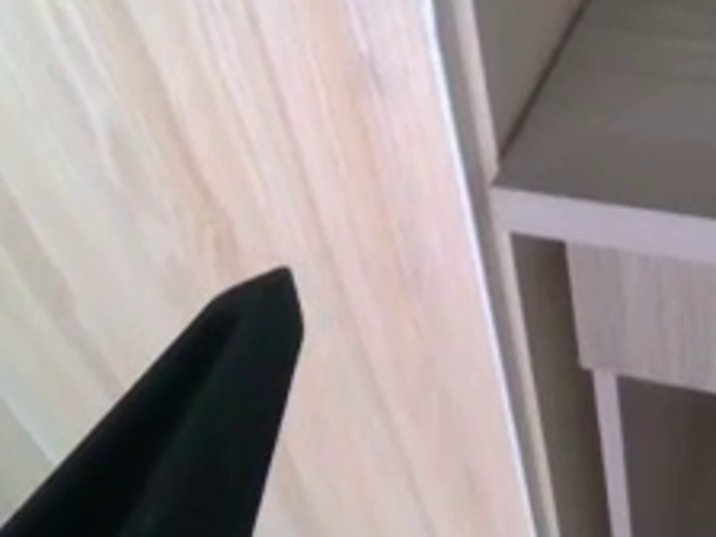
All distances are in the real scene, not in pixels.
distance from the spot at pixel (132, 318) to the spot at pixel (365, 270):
19.2 cm.
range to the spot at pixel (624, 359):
54.3 cm.
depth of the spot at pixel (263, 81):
49.7 cm.
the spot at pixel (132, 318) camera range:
69.0 cm.
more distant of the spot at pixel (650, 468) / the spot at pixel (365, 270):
The spot at pixel (650, 468).
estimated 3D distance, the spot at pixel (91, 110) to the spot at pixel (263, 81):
10.9 cm.
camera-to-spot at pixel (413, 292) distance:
56.0 cm.
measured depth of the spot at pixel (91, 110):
56.1 cm.
